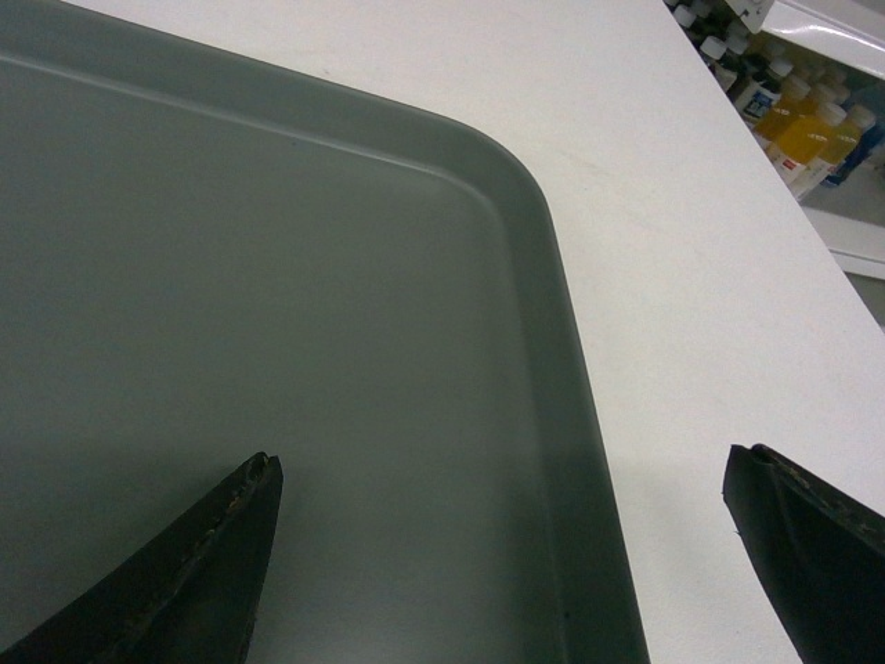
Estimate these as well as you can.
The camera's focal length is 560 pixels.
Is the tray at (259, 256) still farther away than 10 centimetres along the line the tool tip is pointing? no
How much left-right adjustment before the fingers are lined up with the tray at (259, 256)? Looks like 6.2 centimetres to the left.
